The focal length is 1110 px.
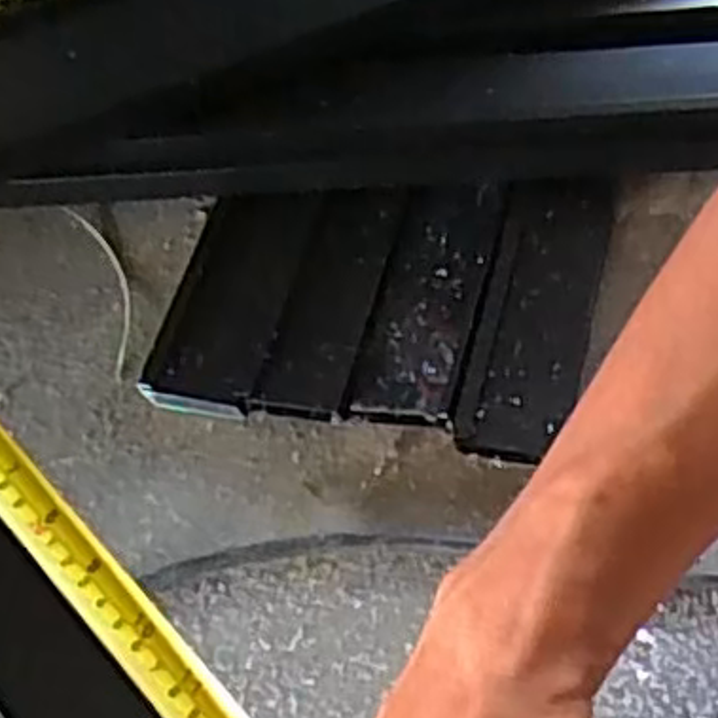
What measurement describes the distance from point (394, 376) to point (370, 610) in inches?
3.72

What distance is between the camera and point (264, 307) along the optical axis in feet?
1.68

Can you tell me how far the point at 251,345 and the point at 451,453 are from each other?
102 mm

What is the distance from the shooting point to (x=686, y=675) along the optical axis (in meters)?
0.41

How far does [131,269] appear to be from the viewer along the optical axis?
1.828ft

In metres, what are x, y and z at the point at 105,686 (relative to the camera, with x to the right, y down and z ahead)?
(-0.075, 0.098, 0.371)

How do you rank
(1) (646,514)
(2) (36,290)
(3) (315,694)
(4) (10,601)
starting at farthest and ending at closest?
1. (2) (36,290)
2. (3) (315,694)
3. (4) (10,601)
4. (1) (646,514)

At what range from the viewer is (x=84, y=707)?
1.216 ft

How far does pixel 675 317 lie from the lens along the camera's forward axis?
29.0cm

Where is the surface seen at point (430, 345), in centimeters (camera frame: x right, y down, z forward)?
(3.2, -0.6, 47.8)

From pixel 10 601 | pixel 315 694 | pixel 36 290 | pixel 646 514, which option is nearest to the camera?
pixel 646 514

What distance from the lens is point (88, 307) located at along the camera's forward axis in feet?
1.81

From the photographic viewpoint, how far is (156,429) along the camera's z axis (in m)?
0.51

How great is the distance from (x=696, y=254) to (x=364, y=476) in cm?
22.0

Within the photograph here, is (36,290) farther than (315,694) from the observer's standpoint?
Yes

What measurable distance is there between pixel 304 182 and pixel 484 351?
12.2cm

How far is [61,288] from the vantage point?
0.56 metres

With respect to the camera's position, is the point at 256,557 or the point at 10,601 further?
the point at 256,557

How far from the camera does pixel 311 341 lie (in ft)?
1.62

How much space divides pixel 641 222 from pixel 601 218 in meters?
0.02

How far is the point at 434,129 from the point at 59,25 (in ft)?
0.62

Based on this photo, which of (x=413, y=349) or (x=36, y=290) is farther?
(x=36, y=290)

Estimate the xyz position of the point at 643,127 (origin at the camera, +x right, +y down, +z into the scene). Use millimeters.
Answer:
(126, -103, 472)
